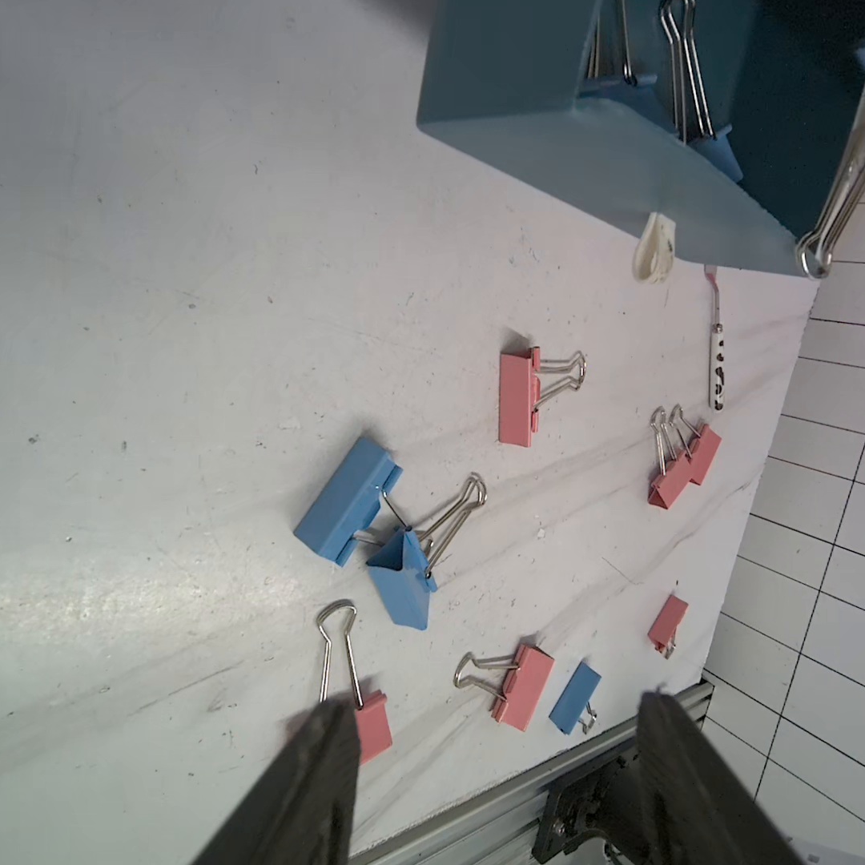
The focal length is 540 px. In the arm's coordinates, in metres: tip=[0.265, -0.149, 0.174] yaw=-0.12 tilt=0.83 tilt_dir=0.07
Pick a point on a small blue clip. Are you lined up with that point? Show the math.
Small blue clip: pixel (570, 708)
Going straight down, the gripper lands at: (168, 460)
Offset right in the picture: about 0.251 m
Offset up in the picture: about -0.284 m
Picture right, in the arm's axes = (cos(yaw), sin(yaw)) = (cos(-0.12), sin(-0.12)) = (0.993, -0.120)
Picture up, in the arm's axes = (-sin(yaw), cos(yaw)) = (0.120, 0.993)
Move = offset right * picture right + offset up * picture up = 0.251 * (0.993, -0.120) + (-0.284) * (0.120, 0.993) = (0.215, -0.312) m
Goal = tip + move = (0.265, -0.149) + (0.215, -0.312) = (0.480, -0.461) m
Length of the move = sqrt(0.215^2 + (-0.312)^2) = 0.379 m
Lined up (within 0.02 m)? 0.379 >= 0.02, so no
